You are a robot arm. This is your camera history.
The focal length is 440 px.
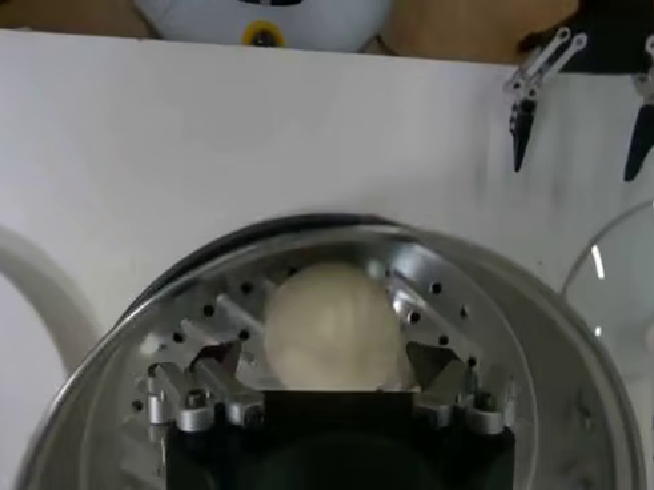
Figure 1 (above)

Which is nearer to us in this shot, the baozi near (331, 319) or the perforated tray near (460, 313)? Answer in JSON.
{"result": "baozi"}
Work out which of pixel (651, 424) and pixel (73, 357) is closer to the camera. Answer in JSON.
{"result": "pixel (73, 357)"}
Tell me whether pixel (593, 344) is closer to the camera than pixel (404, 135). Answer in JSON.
{"result": true}
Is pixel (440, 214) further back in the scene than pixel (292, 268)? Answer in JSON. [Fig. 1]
{"result": true}
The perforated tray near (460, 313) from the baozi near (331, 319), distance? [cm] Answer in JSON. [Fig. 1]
{"result_cm": 10.3}
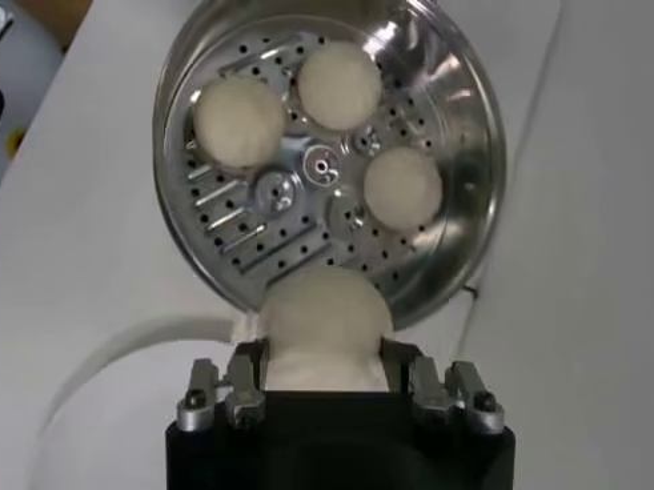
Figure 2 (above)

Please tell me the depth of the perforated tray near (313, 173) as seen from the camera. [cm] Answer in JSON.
{"result_cm": 40.7}
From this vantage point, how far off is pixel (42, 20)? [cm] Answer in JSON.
{"result_cm": 94.0}
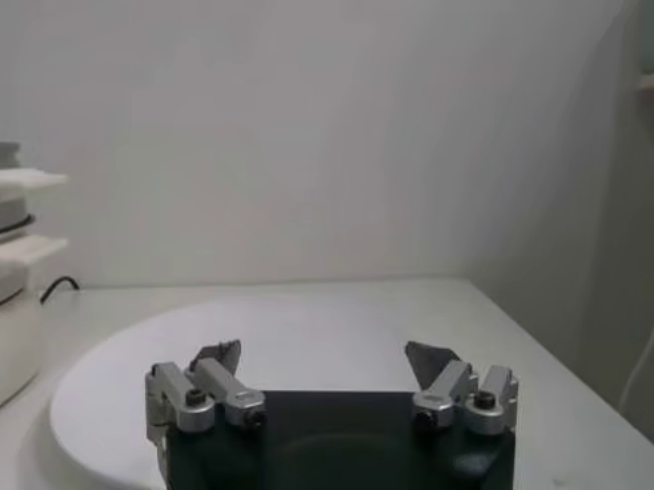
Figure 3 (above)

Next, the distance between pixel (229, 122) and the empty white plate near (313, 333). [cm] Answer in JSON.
{"result_cm": 32.4}
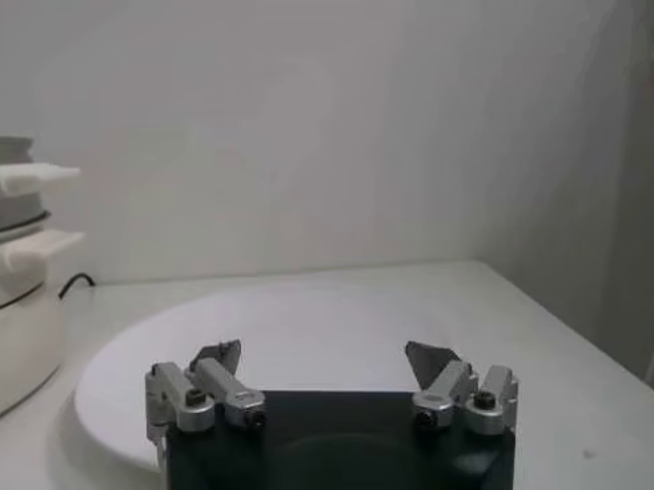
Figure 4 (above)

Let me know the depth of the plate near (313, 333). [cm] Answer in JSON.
{"result_cm": 44.7}
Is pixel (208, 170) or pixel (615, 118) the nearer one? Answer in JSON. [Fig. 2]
{"result": "pixel (208, 170)"}
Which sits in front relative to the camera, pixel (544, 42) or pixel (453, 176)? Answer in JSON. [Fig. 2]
{"result": "pixel (453, 176)"}
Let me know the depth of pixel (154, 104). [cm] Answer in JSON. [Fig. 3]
{"result_cm": 60.0}
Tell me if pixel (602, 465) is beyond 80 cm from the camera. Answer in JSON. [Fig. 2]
{"result": false}
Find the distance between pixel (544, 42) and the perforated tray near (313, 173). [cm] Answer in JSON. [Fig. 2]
{"result_cm": 52.4}
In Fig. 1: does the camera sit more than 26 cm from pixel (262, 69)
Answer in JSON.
{"result": true}
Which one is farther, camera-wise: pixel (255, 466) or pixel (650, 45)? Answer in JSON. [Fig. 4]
{"result": "pixel (650, 45)"}
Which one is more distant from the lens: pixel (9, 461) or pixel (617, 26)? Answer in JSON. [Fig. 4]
{"result": "pixel (617, 26)"}
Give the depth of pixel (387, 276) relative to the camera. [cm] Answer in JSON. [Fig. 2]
{"result_cm": 42.3}
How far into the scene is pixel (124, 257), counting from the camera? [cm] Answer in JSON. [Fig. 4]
{"result_cm": 65.7}
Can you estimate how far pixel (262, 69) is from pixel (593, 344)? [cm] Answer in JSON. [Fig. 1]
{"result_cm": 31.4}
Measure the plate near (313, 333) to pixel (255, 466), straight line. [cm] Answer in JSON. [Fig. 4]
{"result_cm": 33.1}
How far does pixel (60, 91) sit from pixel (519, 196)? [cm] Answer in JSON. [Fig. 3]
{"result_cm": 67.7}
